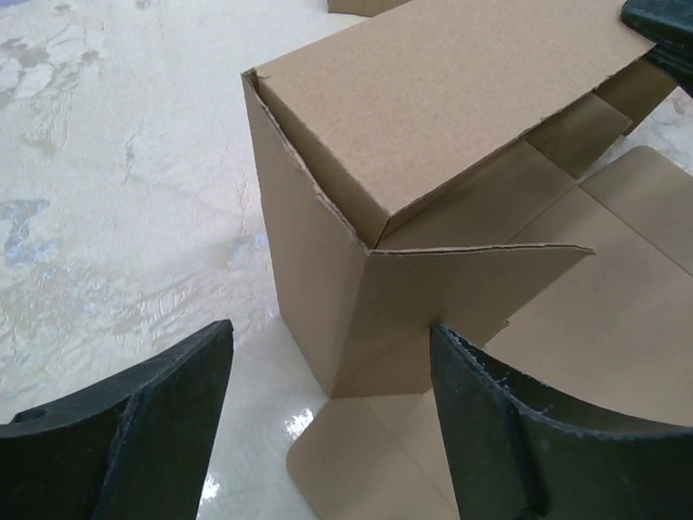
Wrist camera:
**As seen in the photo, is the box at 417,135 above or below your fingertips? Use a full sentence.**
The box at 417,135 appears above the fingertips in the photo.

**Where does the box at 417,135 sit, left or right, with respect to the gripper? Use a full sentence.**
The box at 417,135 lies to the gripper's right.

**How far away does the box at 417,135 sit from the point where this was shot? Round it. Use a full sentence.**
From where the picture was taken, the box at 417,135 is about 5 inches away.

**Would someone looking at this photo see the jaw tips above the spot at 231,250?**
No.

